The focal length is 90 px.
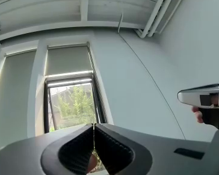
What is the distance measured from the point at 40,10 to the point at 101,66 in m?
1.37

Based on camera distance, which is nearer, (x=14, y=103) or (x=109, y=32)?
(x=14, y=103)

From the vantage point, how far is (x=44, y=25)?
1.02 metres

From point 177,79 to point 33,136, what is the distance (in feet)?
6.92

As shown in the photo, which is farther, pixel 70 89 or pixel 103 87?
pixel 70 89

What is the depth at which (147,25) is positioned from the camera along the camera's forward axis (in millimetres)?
1469

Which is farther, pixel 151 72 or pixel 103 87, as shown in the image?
pixel 151 72

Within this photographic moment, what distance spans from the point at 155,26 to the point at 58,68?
1.96 metres

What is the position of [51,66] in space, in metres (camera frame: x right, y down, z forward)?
(-0.877, -0.312, 1.188)

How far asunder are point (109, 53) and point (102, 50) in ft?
0.39

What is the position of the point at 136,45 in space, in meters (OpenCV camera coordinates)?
(0.499, -0.739, 1.538)

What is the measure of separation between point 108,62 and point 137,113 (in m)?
0.73

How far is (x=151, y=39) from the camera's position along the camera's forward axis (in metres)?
1.81

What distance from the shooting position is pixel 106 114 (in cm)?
110.7

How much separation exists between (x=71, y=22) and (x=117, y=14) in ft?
2.89

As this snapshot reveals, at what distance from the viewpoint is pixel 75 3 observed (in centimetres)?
102.3

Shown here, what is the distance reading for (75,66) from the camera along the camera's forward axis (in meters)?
1.29

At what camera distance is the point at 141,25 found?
1592mm

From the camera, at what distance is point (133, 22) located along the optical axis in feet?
5.31

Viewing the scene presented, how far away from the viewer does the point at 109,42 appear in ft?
4.58

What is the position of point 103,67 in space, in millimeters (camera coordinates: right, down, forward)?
(-78, -252, 1132)
